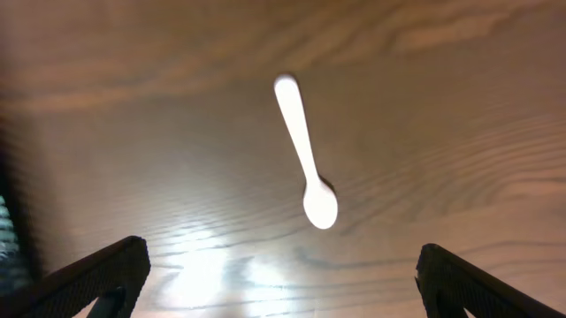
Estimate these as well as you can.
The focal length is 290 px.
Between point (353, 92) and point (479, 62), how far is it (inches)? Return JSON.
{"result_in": 5.1}
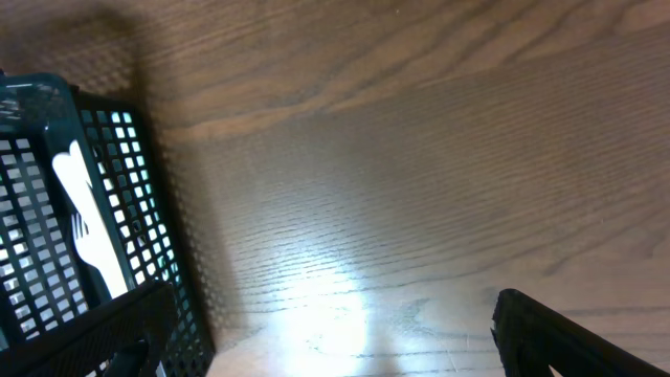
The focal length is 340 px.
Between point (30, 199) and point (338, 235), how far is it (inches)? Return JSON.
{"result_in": 10.7}
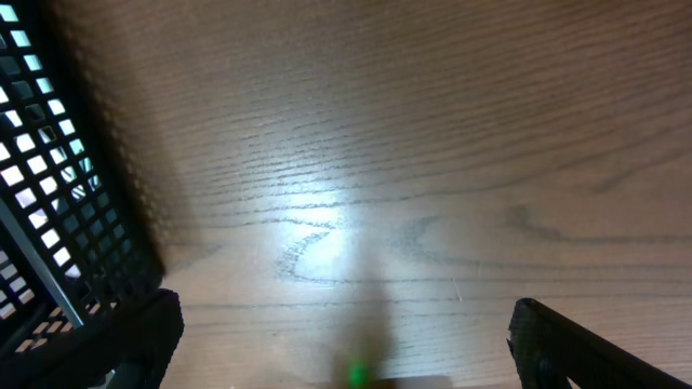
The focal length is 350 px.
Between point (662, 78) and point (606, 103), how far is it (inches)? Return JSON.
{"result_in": 1.1}
